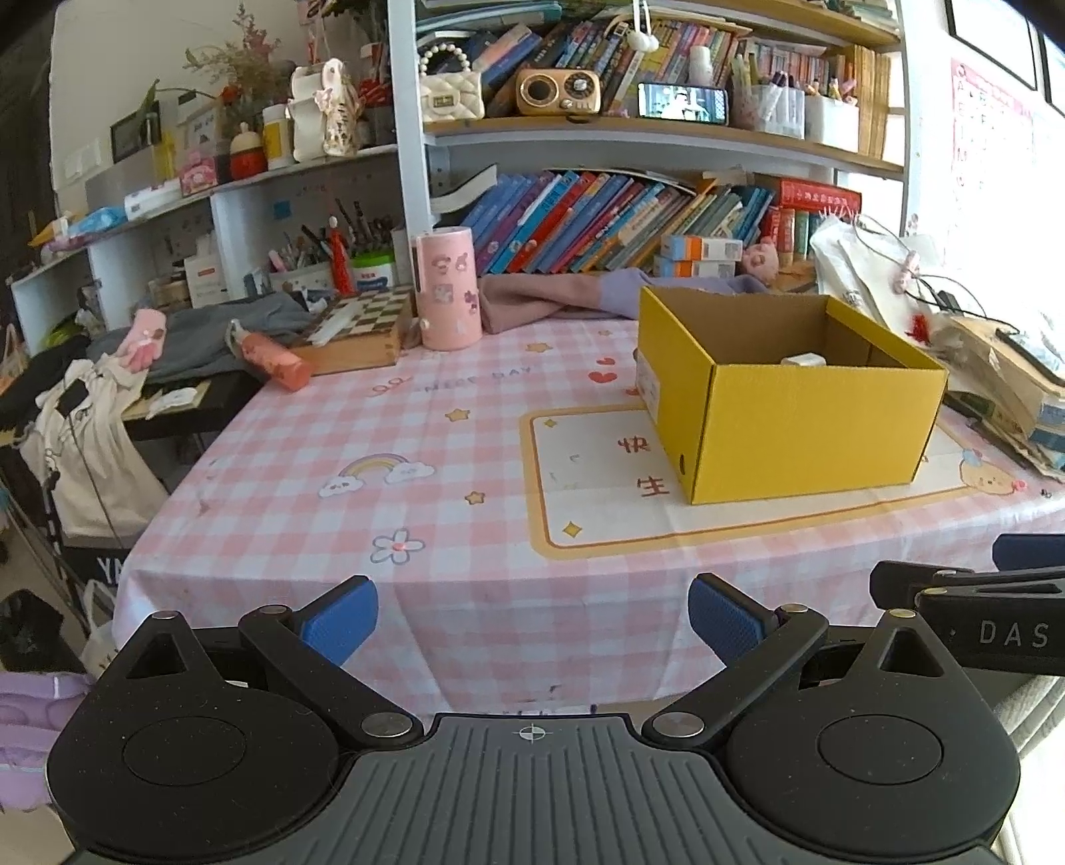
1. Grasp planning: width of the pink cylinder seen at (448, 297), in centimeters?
8.2 cm
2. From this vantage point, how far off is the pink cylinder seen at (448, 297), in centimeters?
62.6 cm
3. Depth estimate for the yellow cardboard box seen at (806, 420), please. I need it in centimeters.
32.9 cm
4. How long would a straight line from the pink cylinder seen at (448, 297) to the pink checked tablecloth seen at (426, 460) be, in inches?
11.2 in
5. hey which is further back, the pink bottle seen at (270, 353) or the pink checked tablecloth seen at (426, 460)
the pink bottle
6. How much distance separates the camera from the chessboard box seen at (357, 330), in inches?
24.6 in
